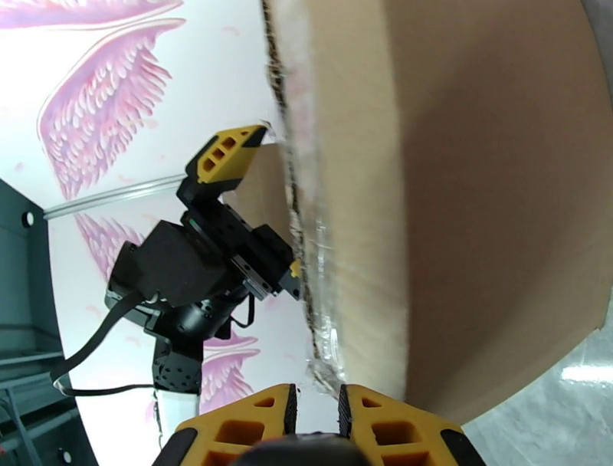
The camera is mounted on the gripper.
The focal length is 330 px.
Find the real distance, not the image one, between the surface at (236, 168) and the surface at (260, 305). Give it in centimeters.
About 70.0 cm apart.
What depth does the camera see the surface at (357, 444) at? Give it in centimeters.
Looks like 5.8 cm.
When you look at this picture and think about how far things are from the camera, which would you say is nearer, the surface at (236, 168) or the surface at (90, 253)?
The surface at (236, 168) is closer to the camera.
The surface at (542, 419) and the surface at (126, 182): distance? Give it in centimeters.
roughly 108.7 cm
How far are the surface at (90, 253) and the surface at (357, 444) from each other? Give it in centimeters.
Roughly 109.4 cm in a straight line.
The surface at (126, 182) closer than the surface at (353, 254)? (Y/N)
N
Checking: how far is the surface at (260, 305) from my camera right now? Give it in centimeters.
I'd say 90.1 cm.
